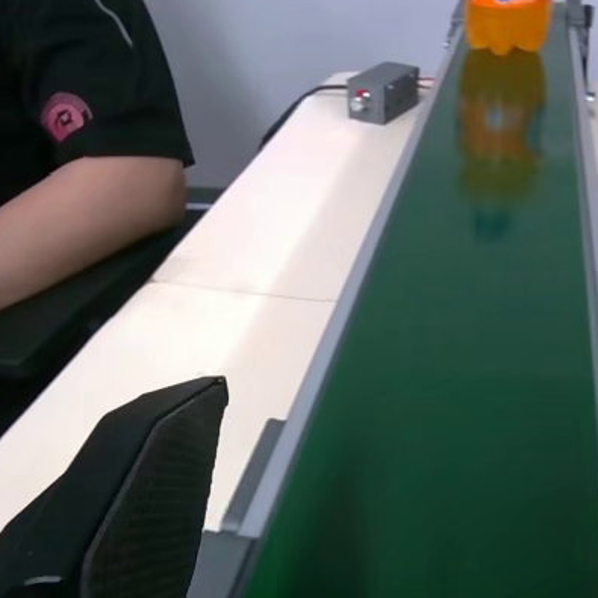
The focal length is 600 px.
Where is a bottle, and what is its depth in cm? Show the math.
Position in the image: (504, 15)
Edge pixels: (467, 18), (548, 18)
Size in pixels = 548 - 467 = 81 px
Actual size ≈ 5.8 cm
Distance from the camera = focal length × actual size / size in pixels = 600 × 5.8 / 81 = 43.0 cm
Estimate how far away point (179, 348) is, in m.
0.32
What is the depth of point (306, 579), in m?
0.13
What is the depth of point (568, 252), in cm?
22.7
